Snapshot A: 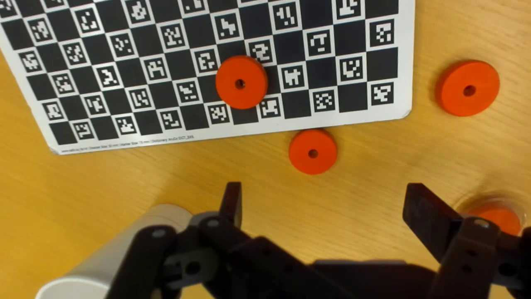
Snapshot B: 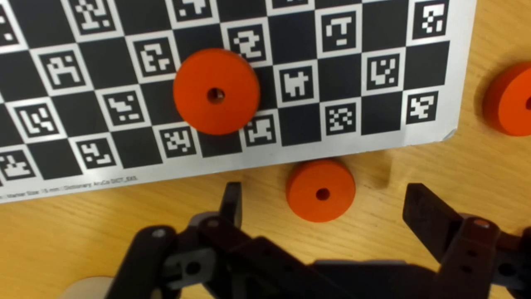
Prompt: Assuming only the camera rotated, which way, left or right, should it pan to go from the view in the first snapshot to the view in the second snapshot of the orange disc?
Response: Right

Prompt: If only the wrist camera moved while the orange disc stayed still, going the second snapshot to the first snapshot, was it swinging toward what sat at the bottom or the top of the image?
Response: The bottom

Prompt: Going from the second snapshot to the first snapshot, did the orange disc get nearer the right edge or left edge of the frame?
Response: Right edge

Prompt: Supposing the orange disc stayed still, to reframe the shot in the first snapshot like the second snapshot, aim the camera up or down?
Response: Up

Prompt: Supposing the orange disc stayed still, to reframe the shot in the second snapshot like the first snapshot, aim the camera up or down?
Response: Down

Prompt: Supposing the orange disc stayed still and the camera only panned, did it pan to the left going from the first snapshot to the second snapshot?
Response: No

